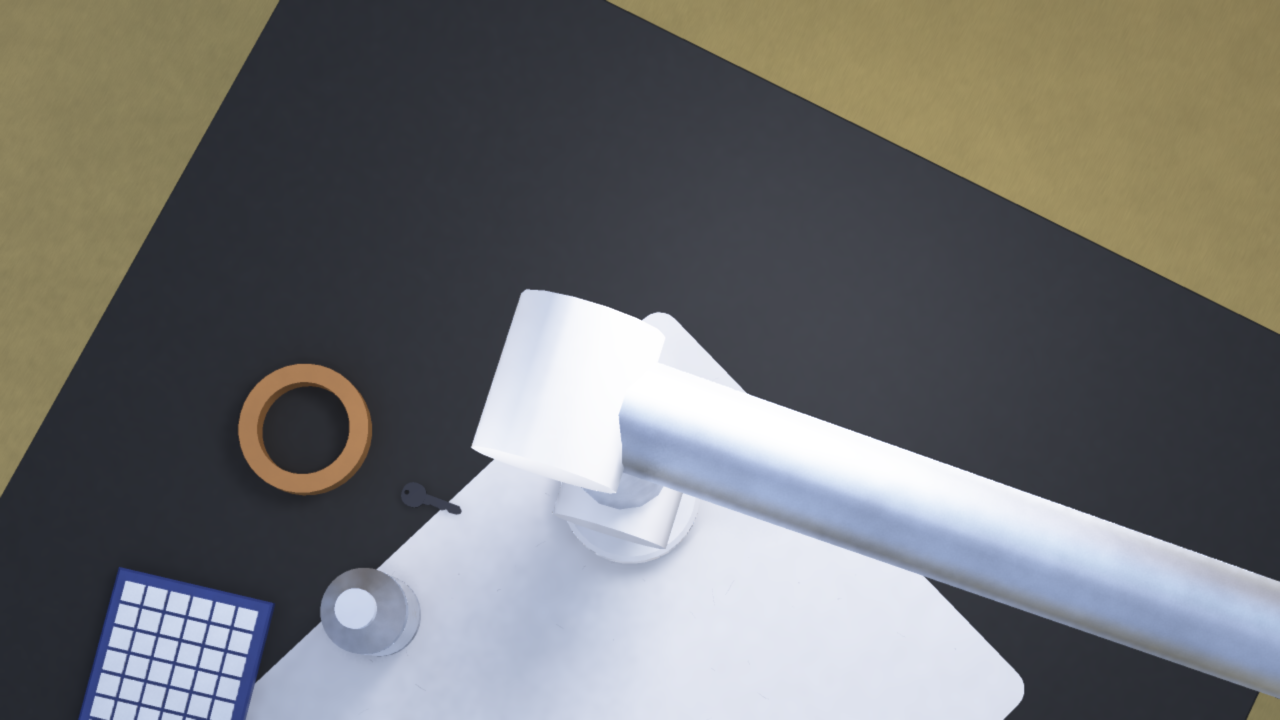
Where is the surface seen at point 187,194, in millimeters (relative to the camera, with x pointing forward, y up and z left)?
(1809, 140, 382)

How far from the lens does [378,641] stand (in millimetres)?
1634

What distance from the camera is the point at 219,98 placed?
2.46 m

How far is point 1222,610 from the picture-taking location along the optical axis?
124.8cm

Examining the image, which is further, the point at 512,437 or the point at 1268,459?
the point at 1268,459

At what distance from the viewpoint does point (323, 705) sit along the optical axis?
174.3 cm

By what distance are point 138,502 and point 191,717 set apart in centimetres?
18.3

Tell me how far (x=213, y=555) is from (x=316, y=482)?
0.352 feet

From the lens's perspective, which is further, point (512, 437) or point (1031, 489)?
point (1031, 489)

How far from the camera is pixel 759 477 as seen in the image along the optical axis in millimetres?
1212

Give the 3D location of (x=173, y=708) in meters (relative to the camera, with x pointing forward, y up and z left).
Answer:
(1.727, -0.281, 0.376)

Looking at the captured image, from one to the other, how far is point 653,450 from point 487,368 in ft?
1.96

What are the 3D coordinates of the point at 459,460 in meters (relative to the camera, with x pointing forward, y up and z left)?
(1.773, -0.083, 0.149)

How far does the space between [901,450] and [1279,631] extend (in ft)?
0.81

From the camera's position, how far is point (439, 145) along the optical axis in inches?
71.41

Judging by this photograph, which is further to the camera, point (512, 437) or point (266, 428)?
point (266, 428)

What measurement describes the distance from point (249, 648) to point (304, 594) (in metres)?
0.06

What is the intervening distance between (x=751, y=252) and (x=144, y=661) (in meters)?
0.60

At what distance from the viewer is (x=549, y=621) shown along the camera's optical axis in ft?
5.75

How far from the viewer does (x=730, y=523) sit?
176.3 centimetres

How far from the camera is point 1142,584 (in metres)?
1.24
